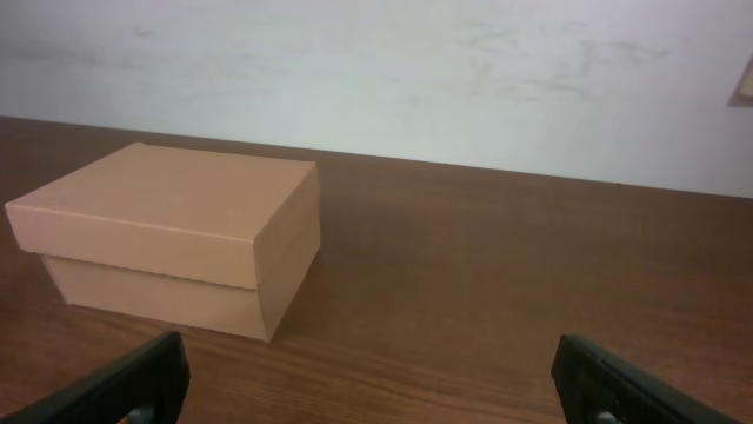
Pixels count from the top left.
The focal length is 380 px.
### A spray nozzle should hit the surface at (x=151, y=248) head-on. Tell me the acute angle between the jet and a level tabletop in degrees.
2 degrees

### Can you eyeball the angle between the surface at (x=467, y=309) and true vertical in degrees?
90 degrees

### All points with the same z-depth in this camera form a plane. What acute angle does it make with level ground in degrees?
59 degrees

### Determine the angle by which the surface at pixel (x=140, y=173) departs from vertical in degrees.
89 degrees

